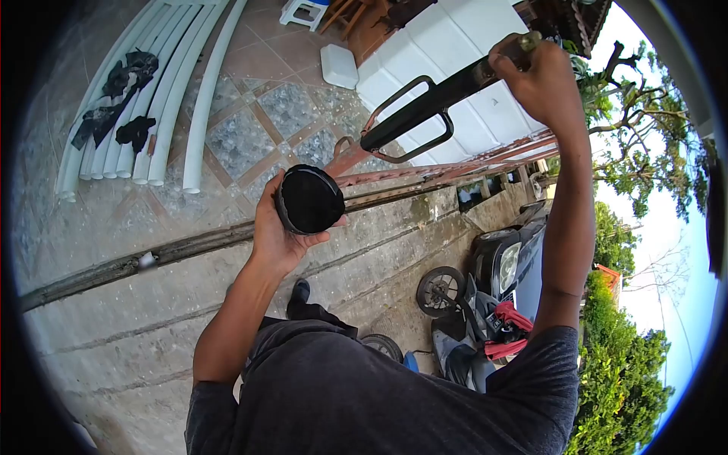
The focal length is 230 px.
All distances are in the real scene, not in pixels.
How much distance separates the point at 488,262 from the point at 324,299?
1675 mm

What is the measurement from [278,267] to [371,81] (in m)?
1.538

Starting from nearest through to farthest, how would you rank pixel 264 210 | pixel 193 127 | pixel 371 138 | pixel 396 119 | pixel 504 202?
pixel 264 210 < pixel 396 119 < pixel 371 138 < pixel 193 127 < pixel 504 202

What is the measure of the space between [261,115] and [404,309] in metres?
1.794

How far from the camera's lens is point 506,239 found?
2.286 meters

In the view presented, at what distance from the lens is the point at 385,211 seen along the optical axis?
1823 mm

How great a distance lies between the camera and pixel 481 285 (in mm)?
2069

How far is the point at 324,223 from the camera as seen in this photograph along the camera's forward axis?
0.885 ft

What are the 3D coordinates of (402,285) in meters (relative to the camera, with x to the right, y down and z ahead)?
(0.291, 0.555, 1.912)

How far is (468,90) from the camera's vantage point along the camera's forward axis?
0.287 meters

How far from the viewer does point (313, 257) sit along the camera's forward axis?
1422 millimetres

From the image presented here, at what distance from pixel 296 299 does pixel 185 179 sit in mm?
899

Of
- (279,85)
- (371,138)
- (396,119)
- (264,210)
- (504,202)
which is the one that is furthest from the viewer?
(504,202)

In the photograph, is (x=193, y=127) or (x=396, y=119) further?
(x=193, y=127)

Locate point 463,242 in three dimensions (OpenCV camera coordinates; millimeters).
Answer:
(1122, 263, 2573)

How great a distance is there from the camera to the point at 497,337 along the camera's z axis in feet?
3.928

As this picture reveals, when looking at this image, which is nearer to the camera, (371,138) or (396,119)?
(396,119)

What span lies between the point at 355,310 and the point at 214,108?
1593 mm

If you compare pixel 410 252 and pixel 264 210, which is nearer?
pixel 264 210

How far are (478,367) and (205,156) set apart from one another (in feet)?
7.496

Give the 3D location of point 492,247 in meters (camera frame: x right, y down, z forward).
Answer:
(1.374, 0.304, 2.309)

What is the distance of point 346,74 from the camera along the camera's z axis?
1387mm

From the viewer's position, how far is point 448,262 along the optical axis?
7.506ft
